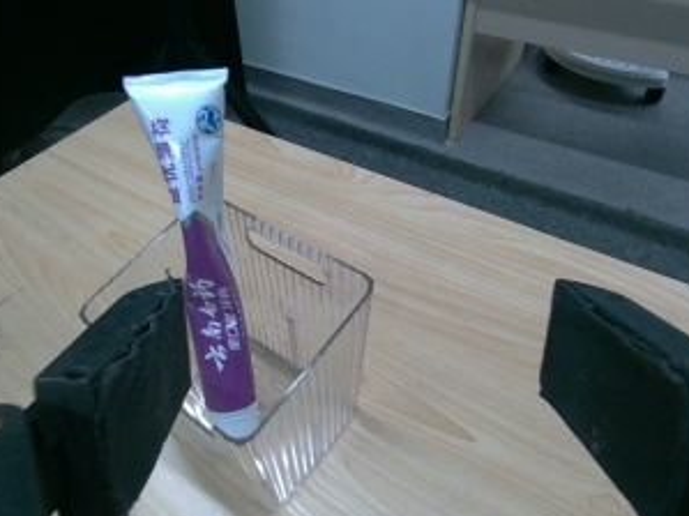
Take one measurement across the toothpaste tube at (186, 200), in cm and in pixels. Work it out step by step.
Actual size ≈ 16.9 cm
Endpoints: (174, 72), (205, 404)
Size in the image = √((205 - 174)² + (404 - 72)²) = 333 px
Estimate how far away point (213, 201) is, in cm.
24.1
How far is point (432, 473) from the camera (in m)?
0.28
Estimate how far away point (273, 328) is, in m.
0.31
